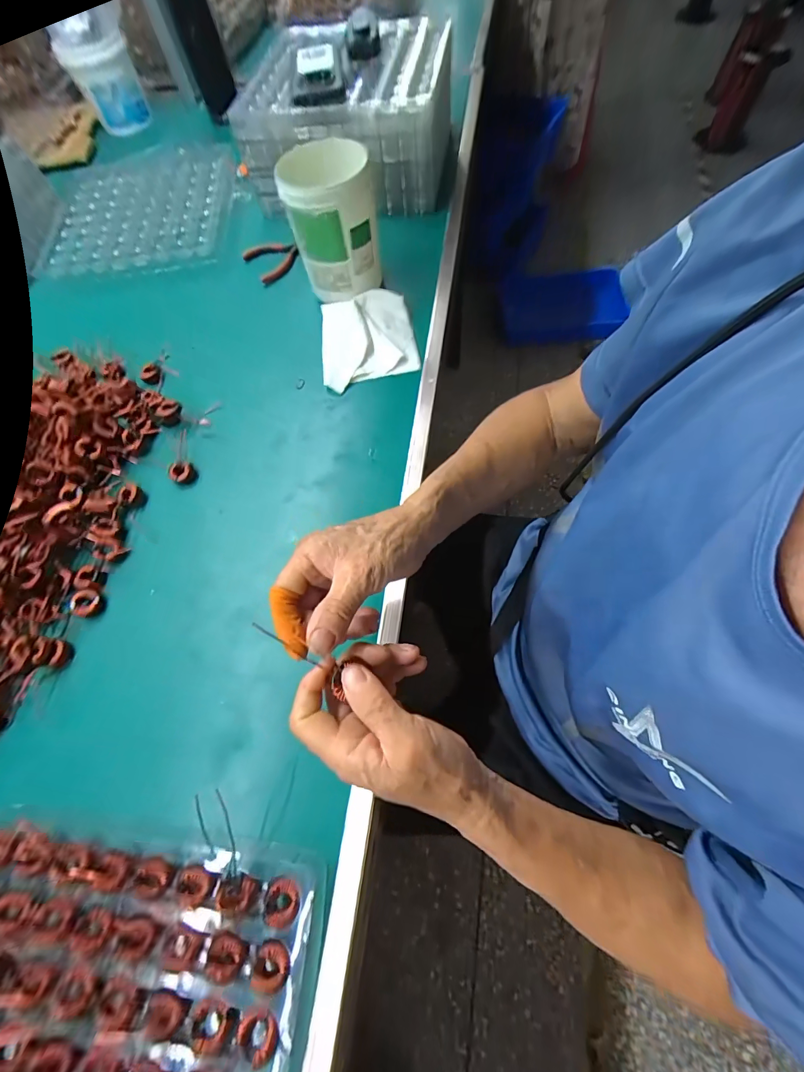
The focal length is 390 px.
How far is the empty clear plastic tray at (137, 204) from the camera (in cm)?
66.0
